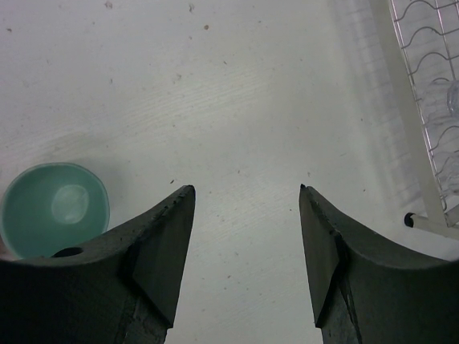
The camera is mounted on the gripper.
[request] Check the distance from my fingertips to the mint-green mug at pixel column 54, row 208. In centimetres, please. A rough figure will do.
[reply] 27 centimeters.
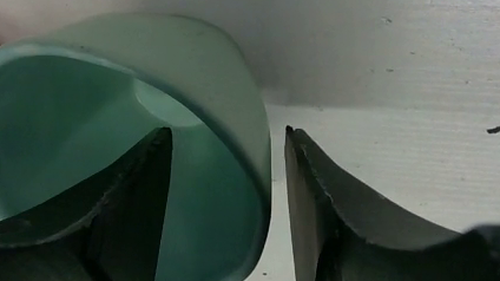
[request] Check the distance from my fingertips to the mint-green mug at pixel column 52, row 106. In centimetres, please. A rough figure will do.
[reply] 6 centimeters.
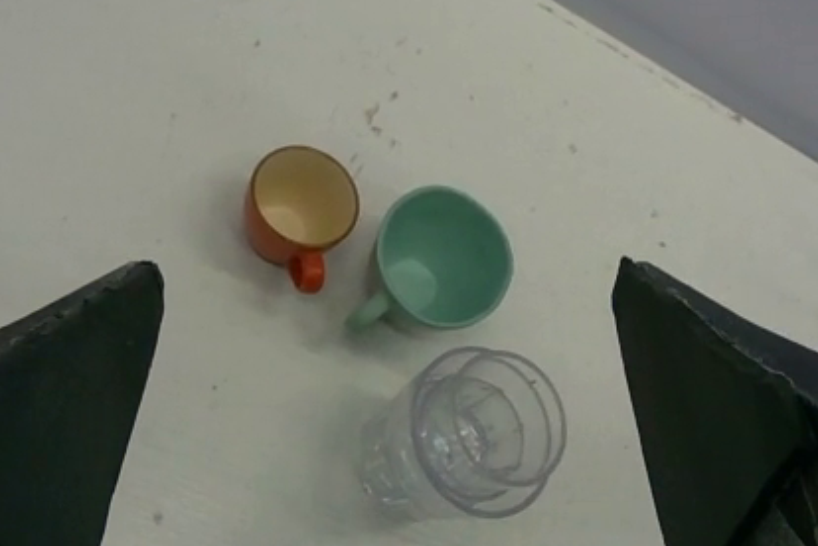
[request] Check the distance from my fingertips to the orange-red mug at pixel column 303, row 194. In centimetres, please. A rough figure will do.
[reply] 31 centimeters.
